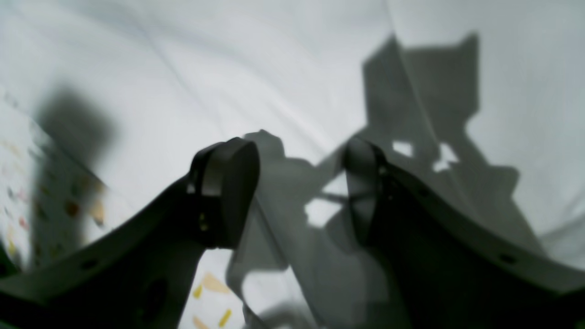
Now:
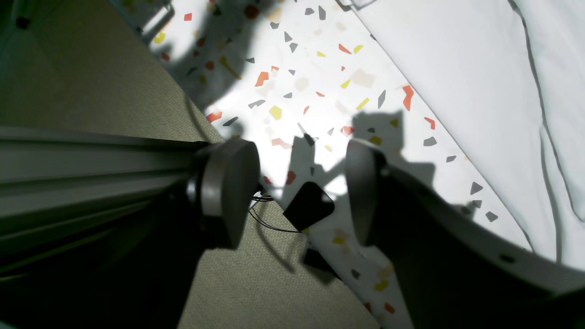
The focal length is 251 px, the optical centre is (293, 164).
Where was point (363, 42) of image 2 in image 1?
hidden
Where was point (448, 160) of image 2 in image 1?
out of view
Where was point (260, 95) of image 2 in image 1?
hidden
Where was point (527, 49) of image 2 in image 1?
hidden
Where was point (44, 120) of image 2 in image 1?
hidden
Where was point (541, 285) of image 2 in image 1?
on the gripper
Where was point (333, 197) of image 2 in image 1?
out of view
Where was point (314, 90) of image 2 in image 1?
hidden
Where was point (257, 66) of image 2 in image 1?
hidden
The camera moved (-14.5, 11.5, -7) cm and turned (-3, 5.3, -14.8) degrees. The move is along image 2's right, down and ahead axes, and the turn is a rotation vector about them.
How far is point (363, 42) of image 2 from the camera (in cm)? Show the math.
Same point in image 1: hidden, so can't triangulate
Depth by eye ≈ 21.8 cm
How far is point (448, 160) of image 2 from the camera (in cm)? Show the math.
Same point in image 1: out of view, so can't triangulate
Depth by eye ≈ 21.0 cm
